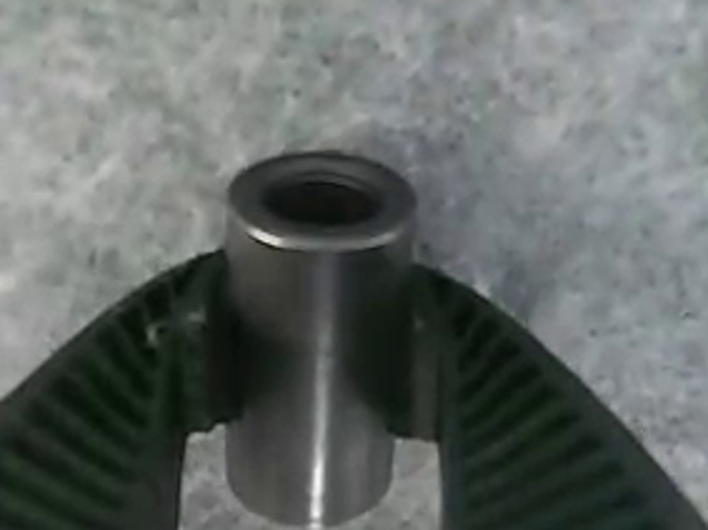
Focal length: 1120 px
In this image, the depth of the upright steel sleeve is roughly 109 millimeters.
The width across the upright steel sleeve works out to 16 millimeters.
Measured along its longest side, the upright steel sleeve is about 39 millimeters.
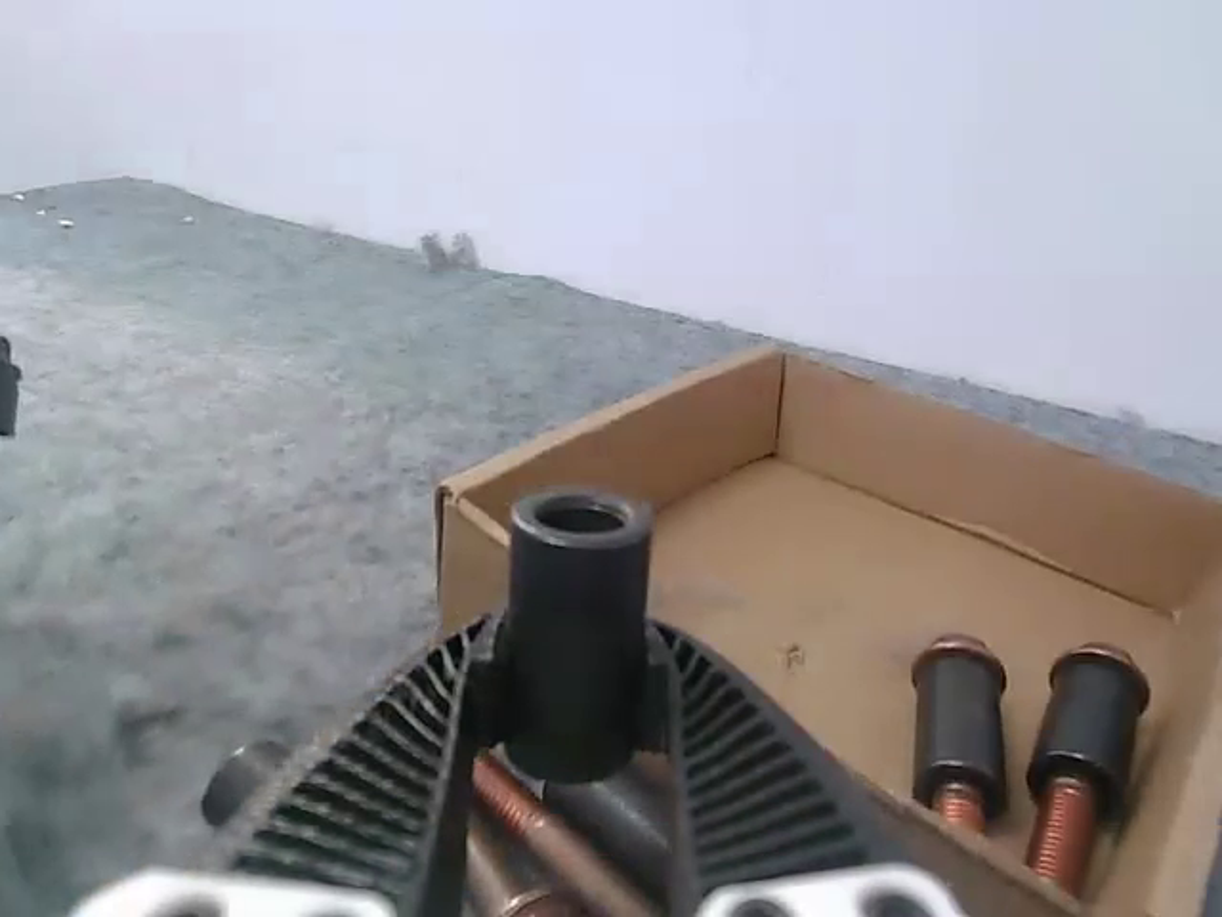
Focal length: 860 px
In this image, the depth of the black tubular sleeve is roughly 105 millimeters.
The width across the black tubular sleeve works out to 18 millimeters.
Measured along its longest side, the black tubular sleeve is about 38 millimeters.
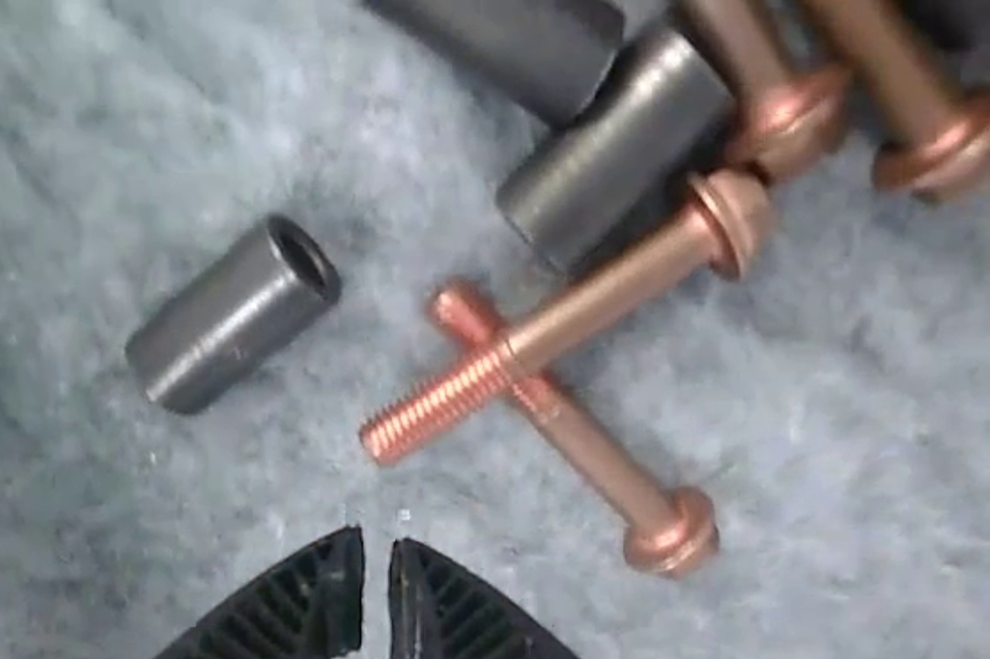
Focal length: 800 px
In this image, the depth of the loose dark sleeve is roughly 133 millimeters.
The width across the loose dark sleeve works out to 17 millimeters.
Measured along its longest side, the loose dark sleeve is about 38 millimeters.
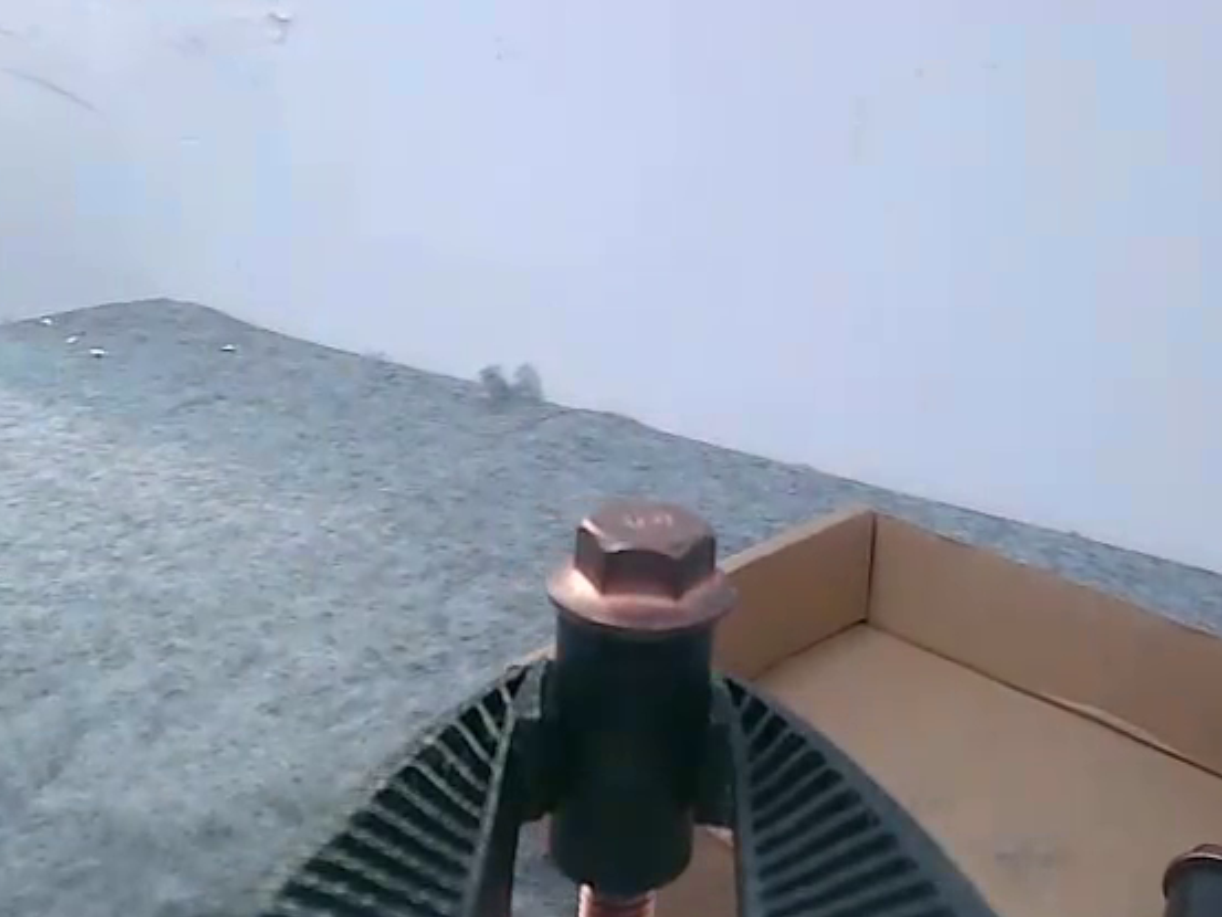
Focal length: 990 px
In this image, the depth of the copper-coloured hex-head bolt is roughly 107 millimeters.
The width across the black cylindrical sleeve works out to 16 millimeters.
